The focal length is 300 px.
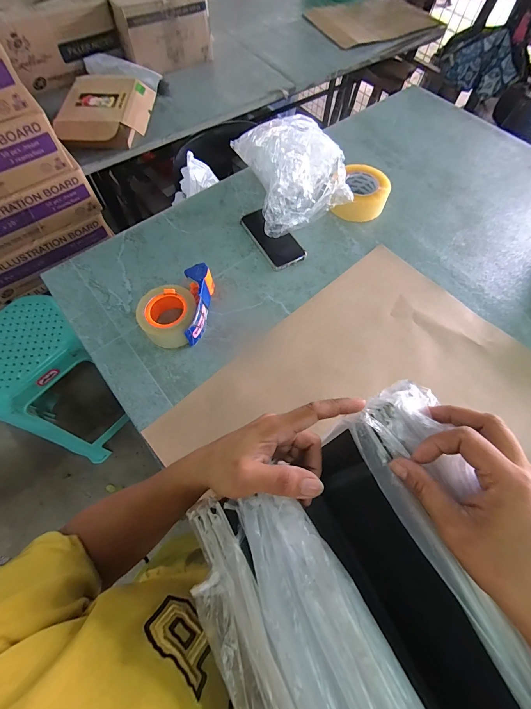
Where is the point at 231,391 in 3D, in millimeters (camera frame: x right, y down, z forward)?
(-59, 63, 517)

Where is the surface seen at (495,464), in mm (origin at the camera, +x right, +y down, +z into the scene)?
(139, 66, 181)

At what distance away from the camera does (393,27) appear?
159.0 centimetres

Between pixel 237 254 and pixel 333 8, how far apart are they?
190.2cm

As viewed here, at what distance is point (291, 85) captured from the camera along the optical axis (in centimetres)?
125.7

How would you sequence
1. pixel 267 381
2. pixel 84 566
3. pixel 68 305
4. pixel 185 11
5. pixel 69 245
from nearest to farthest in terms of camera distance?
pixel 84 566 < pixel 267 381 < pixel 68 305 < pixel 69 245 < pixel 185 11

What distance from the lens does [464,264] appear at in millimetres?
649

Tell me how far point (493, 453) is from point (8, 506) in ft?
6.161

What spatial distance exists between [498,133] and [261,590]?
128.6cm

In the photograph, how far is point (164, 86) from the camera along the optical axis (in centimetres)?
118.9

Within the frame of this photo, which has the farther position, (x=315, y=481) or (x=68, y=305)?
(x=68, y=305)

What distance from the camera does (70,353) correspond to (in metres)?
0.863

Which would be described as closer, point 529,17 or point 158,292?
point 158,292

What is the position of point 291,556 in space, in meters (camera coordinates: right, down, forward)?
(0.018, 0.136, 0.203)

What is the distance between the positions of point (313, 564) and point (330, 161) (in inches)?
28.78

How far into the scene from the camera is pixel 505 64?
4.567 feet

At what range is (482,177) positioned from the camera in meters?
0.784

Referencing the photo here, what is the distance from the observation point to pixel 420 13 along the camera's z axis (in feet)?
5.468

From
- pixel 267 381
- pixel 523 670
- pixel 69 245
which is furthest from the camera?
pixel 69 245

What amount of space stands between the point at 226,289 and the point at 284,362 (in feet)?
0.658

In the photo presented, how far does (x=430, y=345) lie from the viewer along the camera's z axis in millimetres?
558

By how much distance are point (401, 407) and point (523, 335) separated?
51.9 cm
